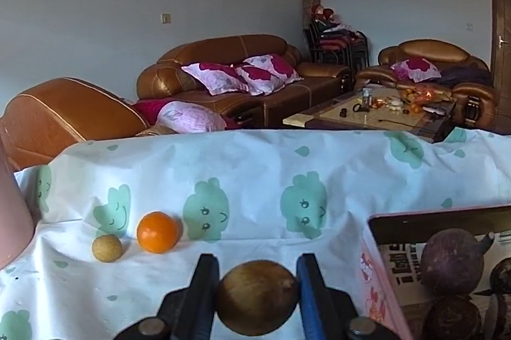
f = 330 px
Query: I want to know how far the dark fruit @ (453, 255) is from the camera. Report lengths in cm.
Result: Around 18.5 centimeters.
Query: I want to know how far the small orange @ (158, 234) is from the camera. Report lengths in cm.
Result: Around 27.1 centimeters.
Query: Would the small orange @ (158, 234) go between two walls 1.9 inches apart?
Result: Yes.
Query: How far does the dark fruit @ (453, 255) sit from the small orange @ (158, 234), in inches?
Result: Around 9.0 inches.
